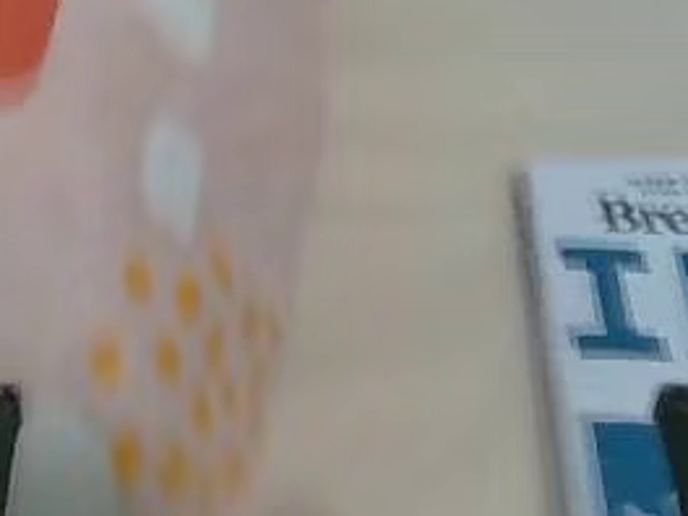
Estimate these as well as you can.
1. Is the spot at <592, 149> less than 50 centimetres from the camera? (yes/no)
Yes
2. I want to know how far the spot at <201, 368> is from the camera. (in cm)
19.6 centimetres
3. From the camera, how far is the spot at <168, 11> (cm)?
19.8 centimetres
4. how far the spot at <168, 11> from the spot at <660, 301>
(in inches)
7.3 inches
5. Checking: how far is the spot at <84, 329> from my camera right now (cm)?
16.3 centimetres
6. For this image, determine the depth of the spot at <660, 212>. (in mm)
341 millimetres
